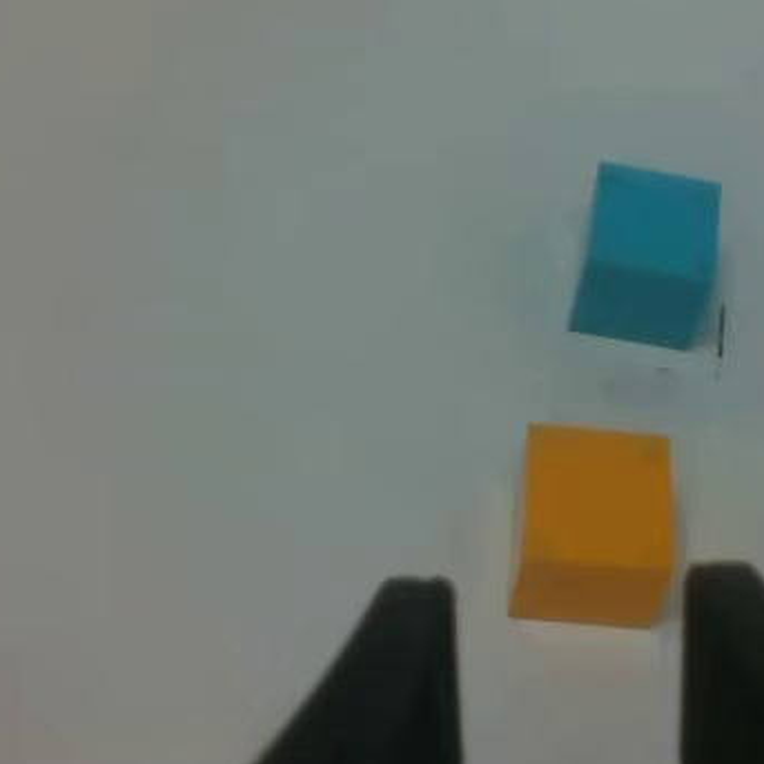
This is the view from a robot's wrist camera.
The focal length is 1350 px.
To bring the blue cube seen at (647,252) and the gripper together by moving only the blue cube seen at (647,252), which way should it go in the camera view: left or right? left
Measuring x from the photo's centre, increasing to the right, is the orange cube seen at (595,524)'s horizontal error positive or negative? positive
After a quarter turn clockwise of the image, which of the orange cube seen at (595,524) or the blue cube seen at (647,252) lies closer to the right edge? the blue cube
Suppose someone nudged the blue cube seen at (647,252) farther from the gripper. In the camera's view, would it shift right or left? right
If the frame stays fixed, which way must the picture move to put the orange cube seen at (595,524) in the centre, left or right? left
